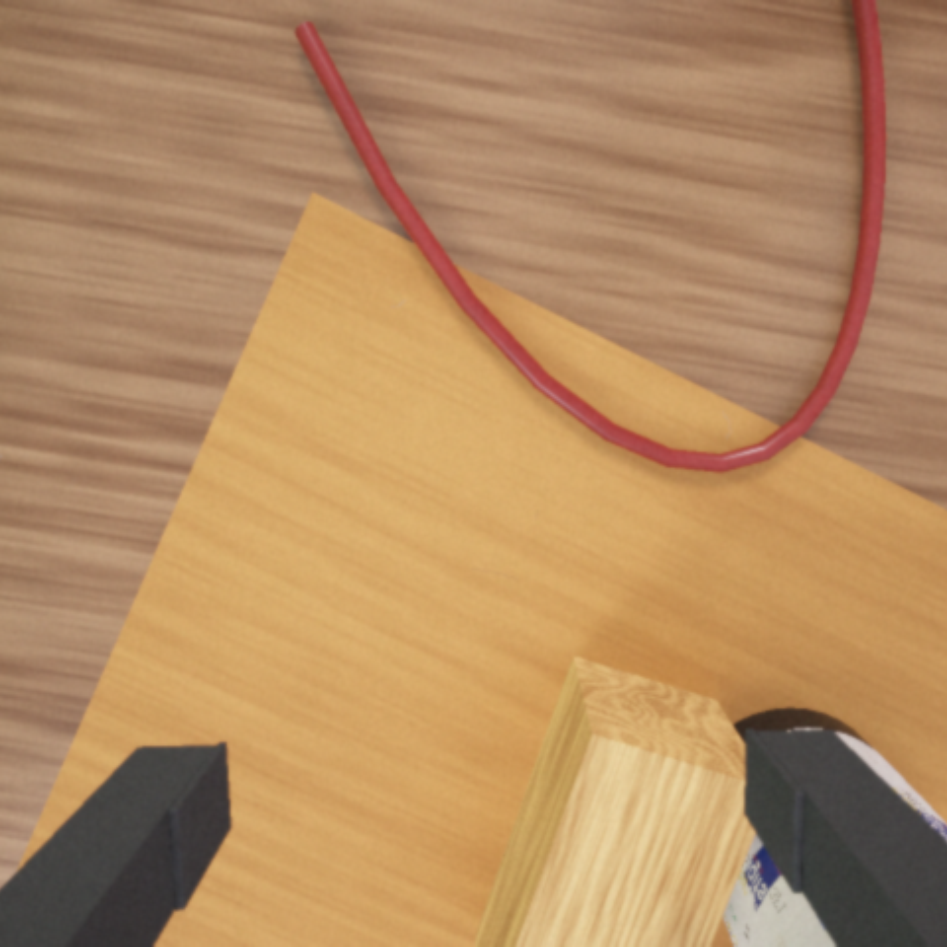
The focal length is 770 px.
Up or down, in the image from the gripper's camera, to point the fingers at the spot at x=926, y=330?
up
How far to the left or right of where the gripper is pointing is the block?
3.6 centimeters right
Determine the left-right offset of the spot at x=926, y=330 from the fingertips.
13.7 centimeters right
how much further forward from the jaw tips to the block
about 6.1 centimeters
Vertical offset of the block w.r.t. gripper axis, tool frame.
4.5 centimeters down
